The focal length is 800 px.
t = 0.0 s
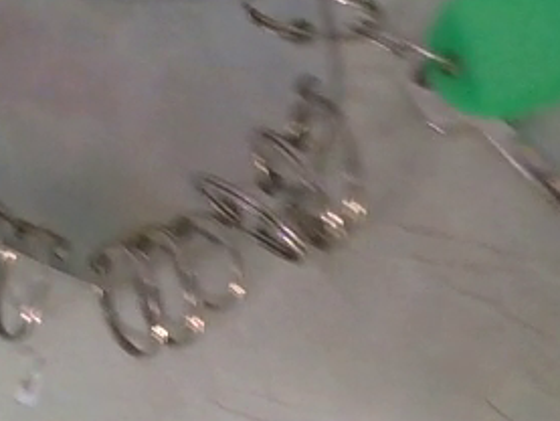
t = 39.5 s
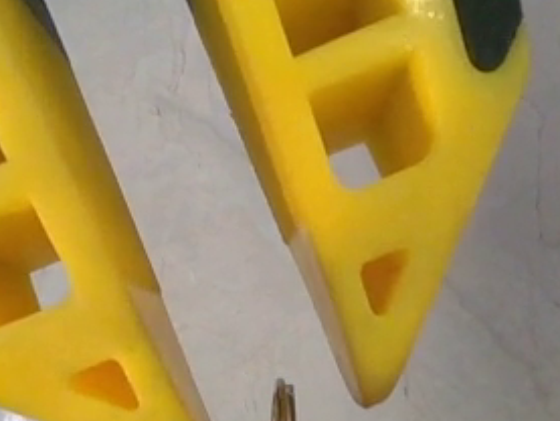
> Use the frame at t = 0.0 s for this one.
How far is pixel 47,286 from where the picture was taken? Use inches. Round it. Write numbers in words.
Six inches
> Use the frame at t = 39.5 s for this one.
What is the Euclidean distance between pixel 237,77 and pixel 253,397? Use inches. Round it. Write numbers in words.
Nine inches
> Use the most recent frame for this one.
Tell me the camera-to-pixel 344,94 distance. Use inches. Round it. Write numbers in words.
Three inches
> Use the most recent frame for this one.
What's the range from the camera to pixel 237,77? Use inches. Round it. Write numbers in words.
Three inches
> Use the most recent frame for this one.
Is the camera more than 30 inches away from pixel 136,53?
No
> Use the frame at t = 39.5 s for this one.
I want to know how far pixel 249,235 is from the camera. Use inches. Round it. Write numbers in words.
Thirteen inches
